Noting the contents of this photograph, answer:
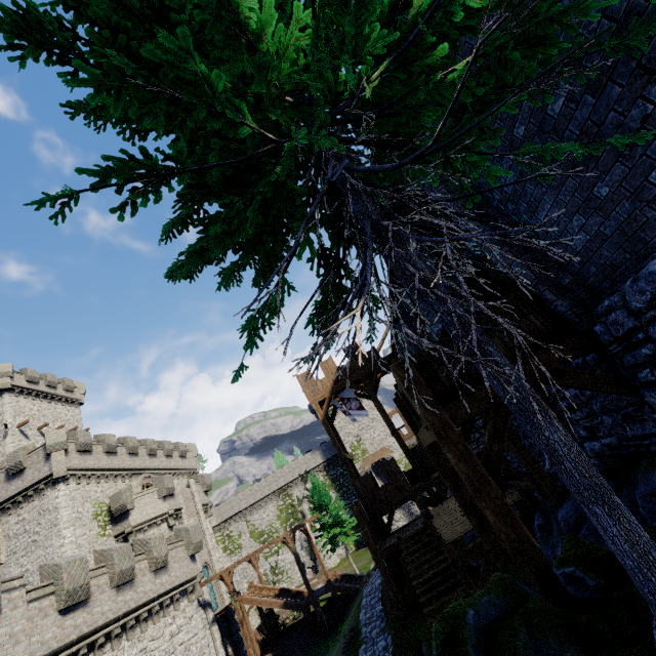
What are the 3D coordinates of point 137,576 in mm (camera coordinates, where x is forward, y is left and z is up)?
(19016, 11023, -14410)

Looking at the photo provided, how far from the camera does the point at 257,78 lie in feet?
9.53

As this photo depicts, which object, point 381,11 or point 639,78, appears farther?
point 381,11

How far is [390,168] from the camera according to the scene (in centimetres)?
323

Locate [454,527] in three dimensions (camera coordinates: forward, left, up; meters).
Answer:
(11.69, -4.51, -7.10)

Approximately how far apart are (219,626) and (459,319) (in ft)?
127

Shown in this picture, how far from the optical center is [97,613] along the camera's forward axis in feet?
52.4

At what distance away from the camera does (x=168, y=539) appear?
26547 mm

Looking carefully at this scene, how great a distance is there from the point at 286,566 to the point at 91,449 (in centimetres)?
3708

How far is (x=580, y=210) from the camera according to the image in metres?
4.69

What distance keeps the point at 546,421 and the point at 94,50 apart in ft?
13.8

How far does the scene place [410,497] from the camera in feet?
64.7

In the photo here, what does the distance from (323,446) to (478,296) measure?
174 ft

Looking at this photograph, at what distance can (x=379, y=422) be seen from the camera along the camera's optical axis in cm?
5438

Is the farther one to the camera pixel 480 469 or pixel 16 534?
pixel 16 534

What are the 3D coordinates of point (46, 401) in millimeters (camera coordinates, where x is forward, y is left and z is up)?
(42312, 36296, -9454)

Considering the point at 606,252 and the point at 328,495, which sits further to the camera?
the point at 328,495

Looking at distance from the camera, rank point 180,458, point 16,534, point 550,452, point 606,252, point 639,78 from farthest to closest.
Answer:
point 180,458 → point 16,534 → point 606,252 → point 639,78 → point 550,452

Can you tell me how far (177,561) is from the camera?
22406 millimetres

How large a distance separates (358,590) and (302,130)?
33217 mm

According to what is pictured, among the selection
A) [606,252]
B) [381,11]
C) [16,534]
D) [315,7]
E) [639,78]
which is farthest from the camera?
[16,534]

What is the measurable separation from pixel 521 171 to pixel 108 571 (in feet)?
80.9

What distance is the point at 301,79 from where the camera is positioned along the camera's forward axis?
3.11 m
